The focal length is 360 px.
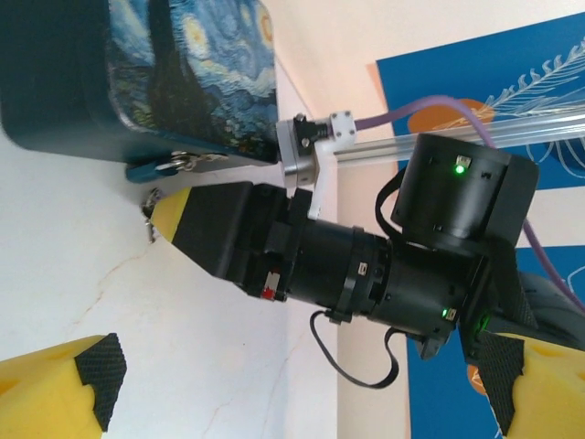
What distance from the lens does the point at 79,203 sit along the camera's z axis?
207 mm

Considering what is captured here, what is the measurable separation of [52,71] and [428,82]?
59.0 cm

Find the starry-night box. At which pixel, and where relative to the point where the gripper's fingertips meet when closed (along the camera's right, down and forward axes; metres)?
(182, 73), offset (-0.059, -0.109, 0.092)

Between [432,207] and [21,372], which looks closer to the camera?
[21,372]

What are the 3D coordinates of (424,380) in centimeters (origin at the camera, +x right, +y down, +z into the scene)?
(24.5, 30.5, 66.6)

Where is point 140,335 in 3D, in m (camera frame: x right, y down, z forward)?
(-0.103, 0.080, 0.241)

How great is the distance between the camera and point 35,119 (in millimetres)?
163

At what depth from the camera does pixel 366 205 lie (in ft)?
2.649

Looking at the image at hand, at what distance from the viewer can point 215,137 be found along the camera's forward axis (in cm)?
21.1

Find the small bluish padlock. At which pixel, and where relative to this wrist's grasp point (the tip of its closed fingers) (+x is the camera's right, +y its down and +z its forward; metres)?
[152, 170], offset (-0.093, -0.065, 0.138)

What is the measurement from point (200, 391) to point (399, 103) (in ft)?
1.934

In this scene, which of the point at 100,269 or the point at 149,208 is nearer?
the point at 100,269

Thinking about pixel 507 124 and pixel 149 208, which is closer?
pixel 149 208

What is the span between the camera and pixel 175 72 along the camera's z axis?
180mm

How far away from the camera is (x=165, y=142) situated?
182mm

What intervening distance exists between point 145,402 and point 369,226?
2.031ft

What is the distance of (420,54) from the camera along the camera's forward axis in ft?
1.799

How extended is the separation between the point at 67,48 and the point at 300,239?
142 millimetres

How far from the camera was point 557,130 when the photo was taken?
692 millimetres
